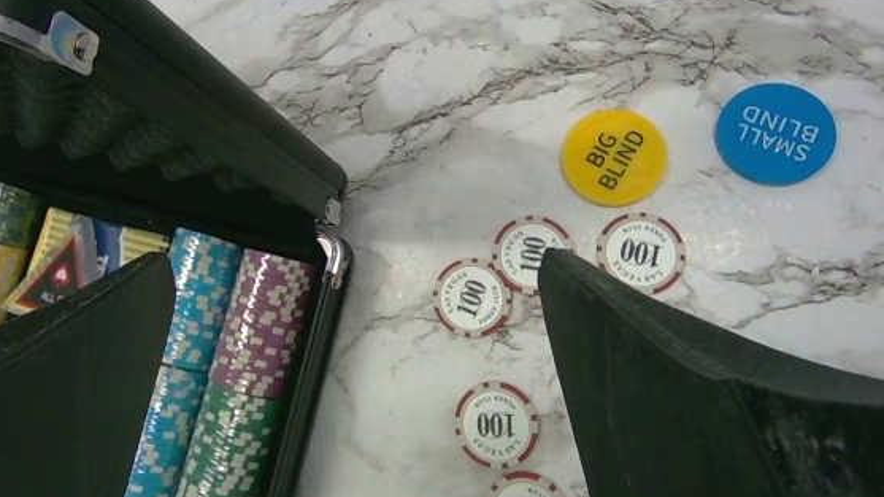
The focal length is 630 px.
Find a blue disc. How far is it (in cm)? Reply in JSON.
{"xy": [775, 132], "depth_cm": 29.2}
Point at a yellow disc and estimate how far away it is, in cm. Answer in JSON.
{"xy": [613, 156], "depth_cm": 31.5}
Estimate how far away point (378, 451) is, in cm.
31.6
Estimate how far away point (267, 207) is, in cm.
31.8
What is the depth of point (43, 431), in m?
0.091
